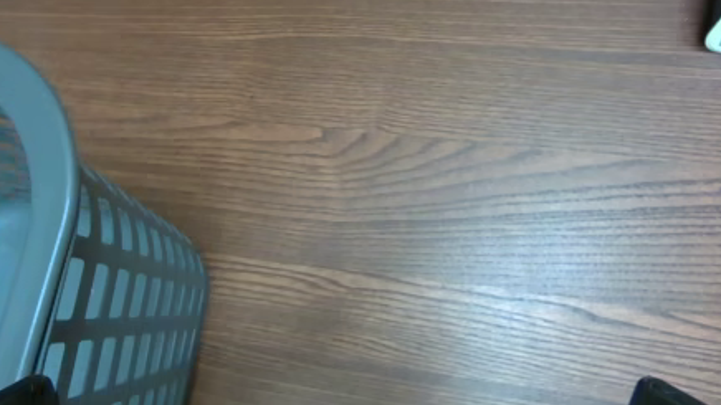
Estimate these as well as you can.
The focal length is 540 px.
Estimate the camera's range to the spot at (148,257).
30.4 centimetres
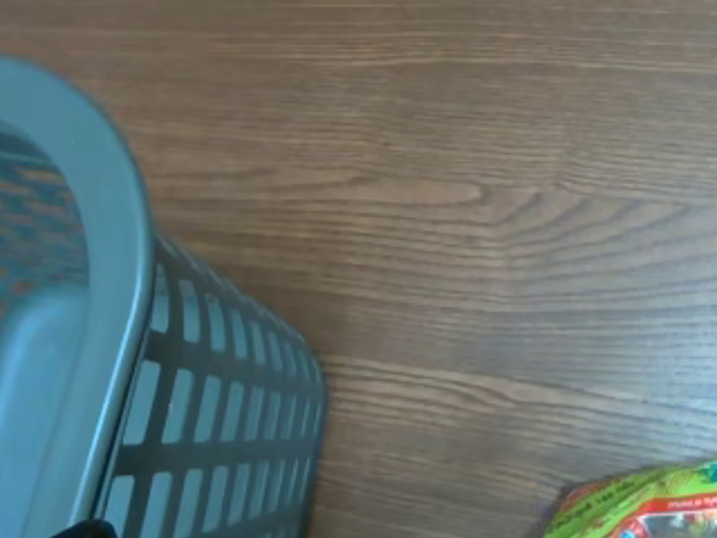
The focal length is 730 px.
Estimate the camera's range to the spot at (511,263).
46.0 centimetres
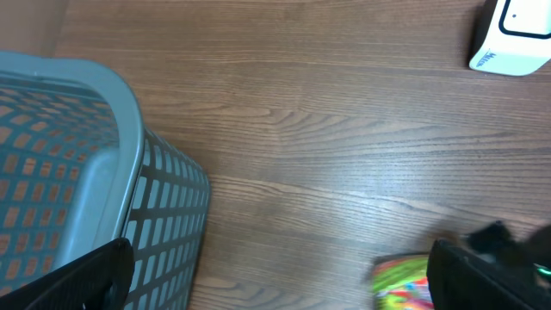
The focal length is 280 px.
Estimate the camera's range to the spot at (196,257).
43.9 centimetres
